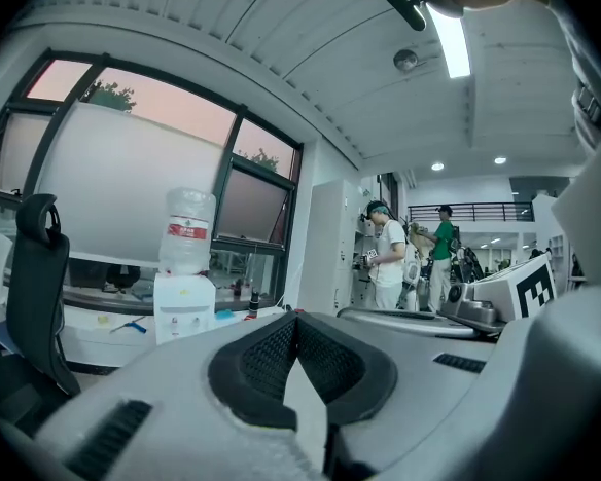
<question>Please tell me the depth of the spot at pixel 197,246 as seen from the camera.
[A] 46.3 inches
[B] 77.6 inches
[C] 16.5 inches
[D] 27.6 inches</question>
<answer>[D] 27.6 inches</answer>
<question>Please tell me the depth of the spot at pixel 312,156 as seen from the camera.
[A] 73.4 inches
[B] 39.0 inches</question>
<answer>[A] 73.4 inches</answer>
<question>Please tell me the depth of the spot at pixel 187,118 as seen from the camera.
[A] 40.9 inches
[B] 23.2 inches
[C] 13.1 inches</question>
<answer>[A] 40.9 inches</answer>
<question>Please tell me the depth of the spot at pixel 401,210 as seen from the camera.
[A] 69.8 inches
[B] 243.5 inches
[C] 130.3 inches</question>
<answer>[B] 243.5 inches</answer>
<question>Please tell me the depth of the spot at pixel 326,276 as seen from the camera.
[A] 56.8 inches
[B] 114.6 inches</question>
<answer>[A] 56.8 inches</answer>
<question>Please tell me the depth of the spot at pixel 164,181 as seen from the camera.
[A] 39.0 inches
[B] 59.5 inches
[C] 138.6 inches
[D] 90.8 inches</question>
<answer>[A] 39.0 inches</answer>
